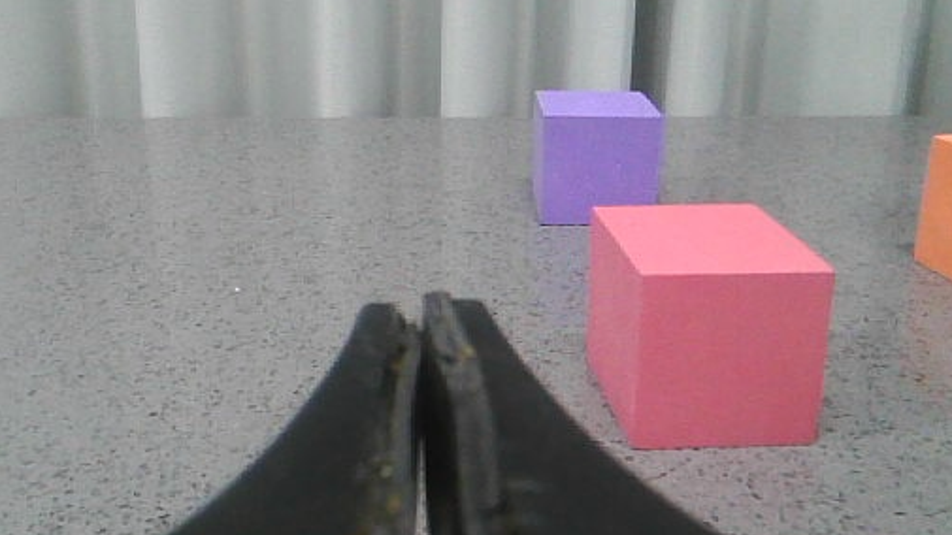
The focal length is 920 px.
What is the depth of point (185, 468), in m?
0.290
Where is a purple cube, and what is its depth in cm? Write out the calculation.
Position in the image: (598, 138)
Edge pixels: (534, 157), (660, 157)
Size in the image = 660 - 534 = 126 px
Real size ≈ 6.5 cm
Distance = focal length · real size / size in the image = 920 · 6.5 / 126 = 47.5 cm
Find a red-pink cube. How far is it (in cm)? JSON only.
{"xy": [707, 298], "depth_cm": 28.5}
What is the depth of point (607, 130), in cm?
47.5
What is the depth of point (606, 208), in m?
0.337
